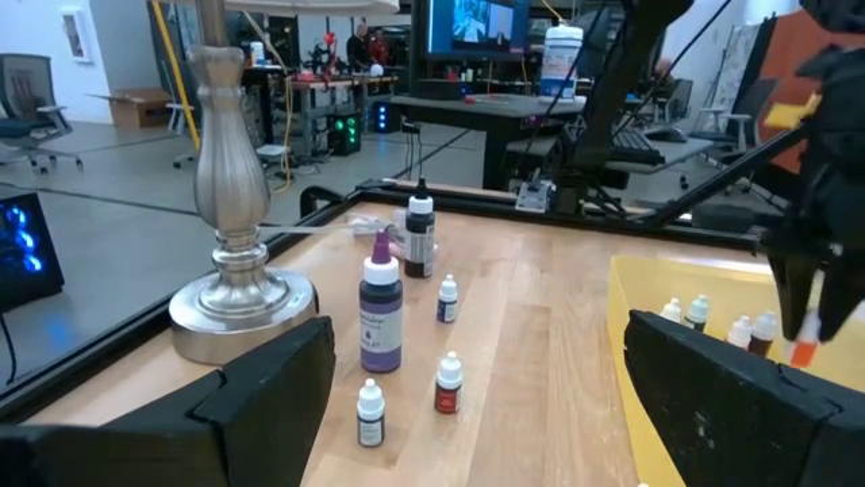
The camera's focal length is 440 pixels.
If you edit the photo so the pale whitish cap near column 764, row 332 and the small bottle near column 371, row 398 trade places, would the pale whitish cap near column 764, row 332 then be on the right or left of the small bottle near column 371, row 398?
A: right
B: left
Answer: B: left
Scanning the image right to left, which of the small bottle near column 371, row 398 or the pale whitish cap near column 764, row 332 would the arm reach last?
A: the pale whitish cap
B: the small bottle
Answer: B: the small bottle
